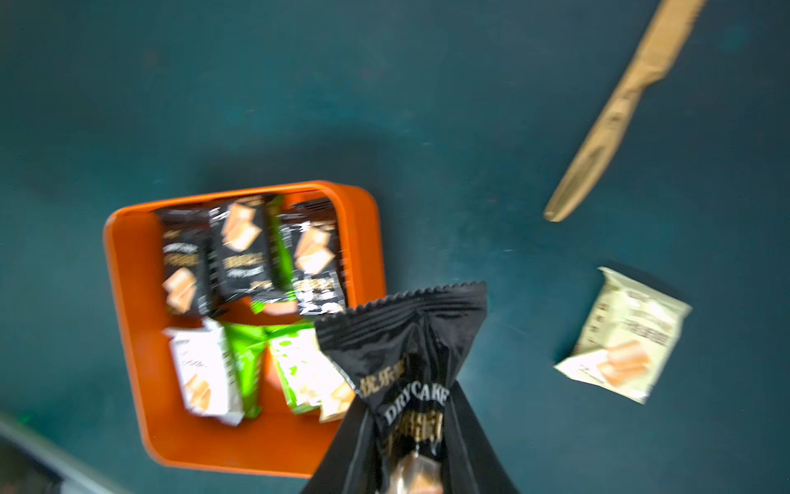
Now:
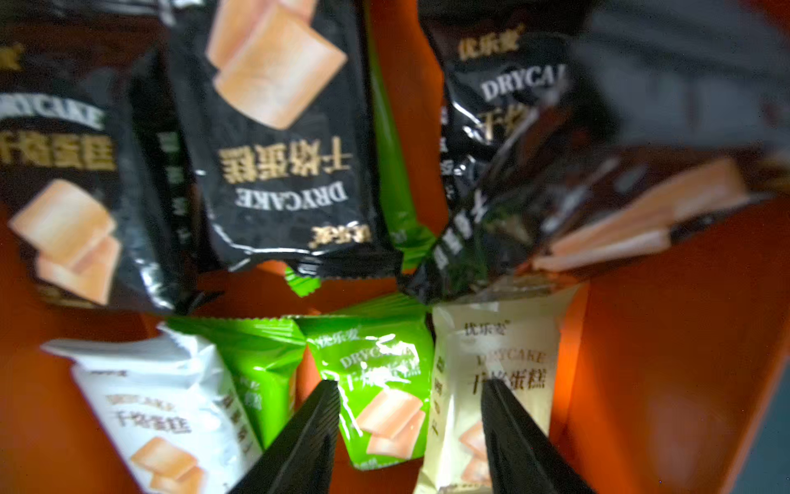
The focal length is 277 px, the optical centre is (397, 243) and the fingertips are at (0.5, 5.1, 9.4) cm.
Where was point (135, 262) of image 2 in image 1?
[199, 294]
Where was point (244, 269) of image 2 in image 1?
[234, 299]
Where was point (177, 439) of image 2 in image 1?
[200, 375]
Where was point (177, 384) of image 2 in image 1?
[206, 343]
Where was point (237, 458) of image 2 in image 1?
[226, 387]
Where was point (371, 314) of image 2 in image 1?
[291, 328]
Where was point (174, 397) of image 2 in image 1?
[201, 353]
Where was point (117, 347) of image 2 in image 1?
[188, 329]
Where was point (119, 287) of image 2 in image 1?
[191, 306]
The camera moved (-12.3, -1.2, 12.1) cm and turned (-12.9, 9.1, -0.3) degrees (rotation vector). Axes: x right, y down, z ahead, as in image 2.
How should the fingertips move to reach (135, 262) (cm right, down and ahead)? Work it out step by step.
Match in image 1: (199, 294)
Lens distortion: small, but non-square pixels can throw off triangulation
Depth by eye ~ 7.5 cm
Right of the camera = (x - centre x) * depth / focal length = (135 - 397) * 7.5 / 277 = -7.1 cm
Down from the camera = (y - centre y) * depth / focal length = (262 - 243) * 7.5 / 277 = 0.5 cm
Offset = (right, down, depth) - fingertips = (-7.1, 0.5, 7.5) - (0.5, 5.1, 9.4) = (-7.6, -4.6, -1.9) cm
Is that point where the fingertips would close? no
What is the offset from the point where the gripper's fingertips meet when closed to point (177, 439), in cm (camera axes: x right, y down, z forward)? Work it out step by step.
Match in image 1: (200, 375)
Lens distortion: small
Corrected for the turn = (200, 375) rotated by (12.9, -9.1, 0.3) degrees = (145, 316)
Disparity in y = 316 - 439 = -123 px
Pixels from centre = 316 - 243 = 73 px
Depth = (focal length * move down - pixels from centre * move ahead) / disparity = (277 * (-1.2) - 73 * 12.1) / (-123) = (-332.4 - 883.3) / (-123) = -1215.7 / (-123) = 9.9 cm
Right of the camera ~ -7.9 cm
Down from the camera ~ 6.6 cm
Offset = (right, down, depth) - fingertips = (-7.9, 6.6, 9.9) - (0.5, 5.1, 9.4) = (-8.4, 1.5, 0.5) cm
Is that point where the fingertips would close? no
